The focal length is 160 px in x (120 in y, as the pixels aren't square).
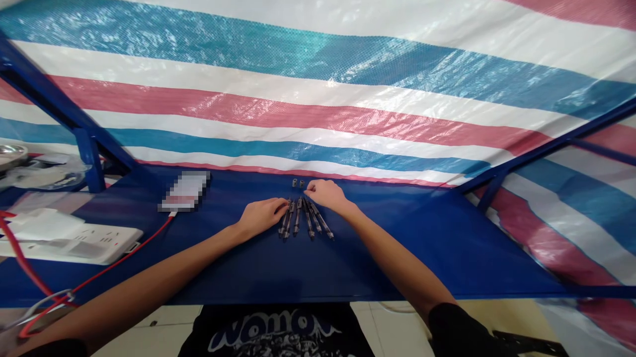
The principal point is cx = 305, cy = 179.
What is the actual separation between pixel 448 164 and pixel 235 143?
0.663 metres

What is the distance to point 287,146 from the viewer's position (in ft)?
1.429

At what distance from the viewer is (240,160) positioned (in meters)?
0.480

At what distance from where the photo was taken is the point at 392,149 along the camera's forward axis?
0.420m

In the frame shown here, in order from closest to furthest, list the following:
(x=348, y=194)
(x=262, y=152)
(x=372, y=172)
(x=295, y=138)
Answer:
(x=295, y=138), (x=262, y=152), (x=372, y=172), (x=348, y=194)

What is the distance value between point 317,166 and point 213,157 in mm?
315

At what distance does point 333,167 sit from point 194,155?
0.418 m

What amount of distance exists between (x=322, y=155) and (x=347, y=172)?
120 mm

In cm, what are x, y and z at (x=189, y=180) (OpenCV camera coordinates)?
(-32.5, 0.4, 43.8)

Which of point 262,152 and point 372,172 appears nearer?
point 262,152

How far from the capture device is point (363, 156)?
45.1 cm

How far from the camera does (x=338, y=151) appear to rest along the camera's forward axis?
44.6cm

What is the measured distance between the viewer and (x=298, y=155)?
1.500 ft

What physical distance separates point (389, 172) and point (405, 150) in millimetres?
123

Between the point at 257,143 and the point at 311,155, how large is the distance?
0.151 metres

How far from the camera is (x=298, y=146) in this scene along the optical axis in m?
0.438

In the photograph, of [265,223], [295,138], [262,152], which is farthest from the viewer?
[262,152]

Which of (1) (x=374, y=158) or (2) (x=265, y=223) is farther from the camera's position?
(1) (x=374, y=158)

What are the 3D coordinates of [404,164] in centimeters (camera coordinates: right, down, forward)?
(30.2, -5.7, 47.5)

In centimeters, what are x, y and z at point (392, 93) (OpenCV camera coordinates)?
(17.6, -22.9, 31.5)

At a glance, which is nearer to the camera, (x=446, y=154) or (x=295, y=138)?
(x=295, y=138)

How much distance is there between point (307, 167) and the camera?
0.498 metres

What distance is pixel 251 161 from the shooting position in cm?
48.6
